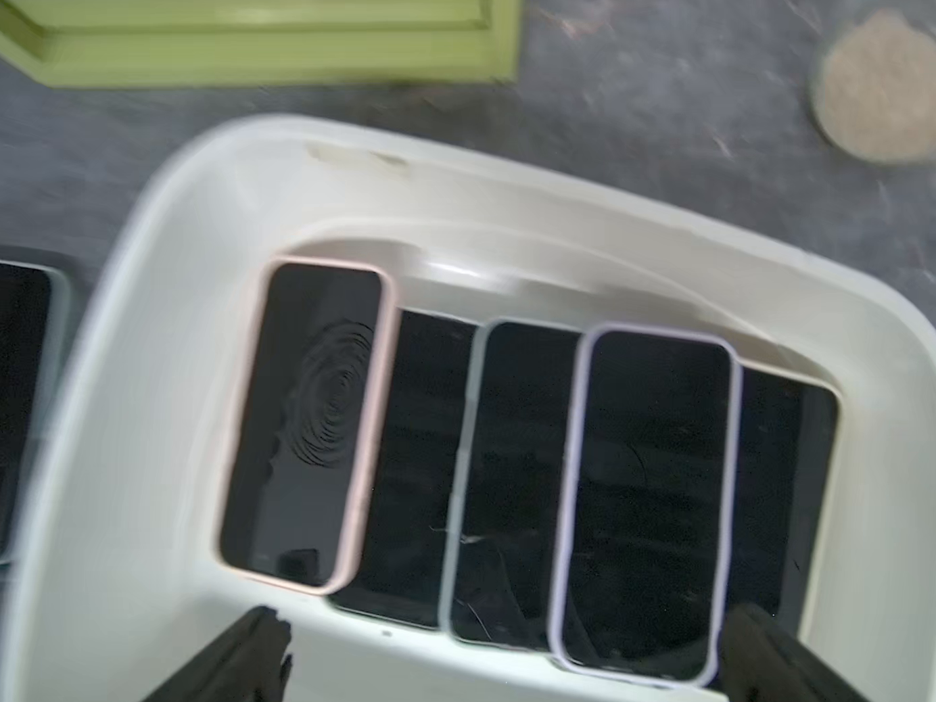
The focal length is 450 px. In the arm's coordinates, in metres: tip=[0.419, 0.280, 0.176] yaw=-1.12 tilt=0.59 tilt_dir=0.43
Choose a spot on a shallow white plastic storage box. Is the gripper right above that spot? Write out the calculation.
Shallow white plastic storage box: at (498, 239)
Going straight down, the gripper lands at: (504, 515)
Offset right in the image: about -0.004 m
Offset up in the image: about 0.130 m
Image right, in the arm's axes = (cos(yaw), sin(yaw)) = (cos(-1.12), sin(-1.12)) = (0.436, -0.900)
Image up, in the arm's axes = (-sin(yaw), cos(yaw)) = (0.900, 0.436)
Move = offset right * image right + offset up * image up = -0.004 * (0.436, -0.900) + 0.130 * (0.900, 0.436) = (0.115, 0.060) m
New position = tip + move = (0.419, 0.280) + (0.115, 0.060) = (0.534, 0.340) m
Distance to move = sqrt(0.115^2 + 0.060^2) = 0.130 m
Lined up (within 0.02 m)? 0.130 >= 0.02, so no
